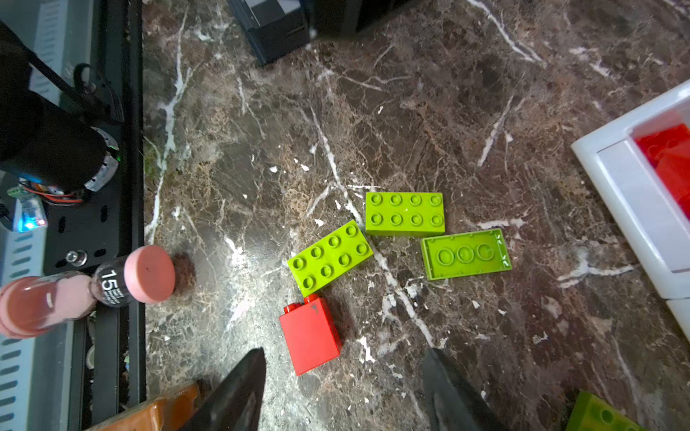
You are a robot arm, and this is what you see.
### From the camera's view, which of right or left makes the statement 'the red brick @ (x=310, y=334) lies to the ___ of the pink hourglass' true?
Right.

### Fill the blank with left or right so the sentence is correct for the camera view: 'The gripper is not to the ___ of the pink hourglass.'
Left.

